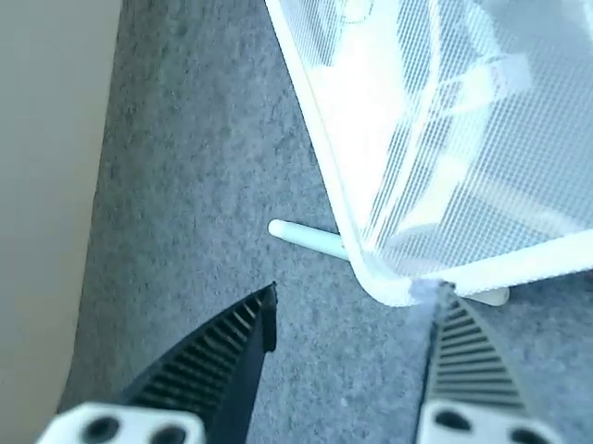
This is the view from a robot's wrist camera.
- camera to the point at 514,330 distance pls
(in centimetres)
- 17.0 cm
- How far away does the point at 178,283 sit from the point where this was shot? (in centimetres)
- 34.2 cm
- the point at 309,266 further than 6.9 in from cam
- yes
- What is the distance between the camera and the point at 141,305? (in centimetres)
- 38.8 cm
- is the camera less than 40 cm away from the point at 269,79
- yes
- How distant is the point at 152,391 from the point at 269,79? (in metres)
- 0.209 m
